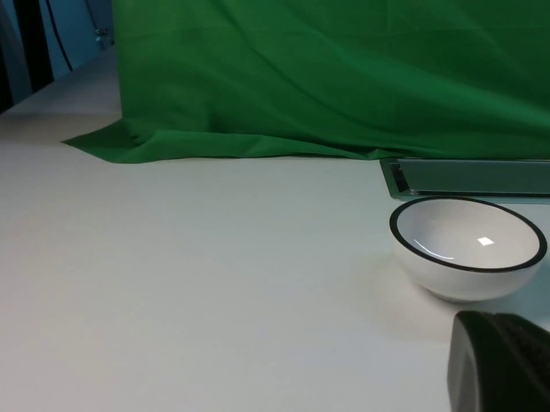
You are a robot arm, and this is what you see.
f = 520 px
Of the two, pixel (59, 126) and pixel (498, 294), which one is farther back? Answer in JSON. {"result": "pixel (59, 126)"}
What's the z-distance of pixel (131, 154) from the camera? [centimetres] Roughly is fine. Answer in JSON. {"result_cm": 64}
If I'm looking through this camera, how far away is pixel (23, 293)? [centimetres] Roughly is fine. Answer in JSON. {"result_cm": 41}
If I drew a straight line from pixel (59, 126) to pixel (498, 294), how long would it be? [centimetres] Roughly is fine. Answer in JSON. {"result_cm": 65}
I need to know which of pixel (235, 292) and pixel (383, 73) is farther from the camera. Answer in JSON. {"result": "pixel (383, 73)"}
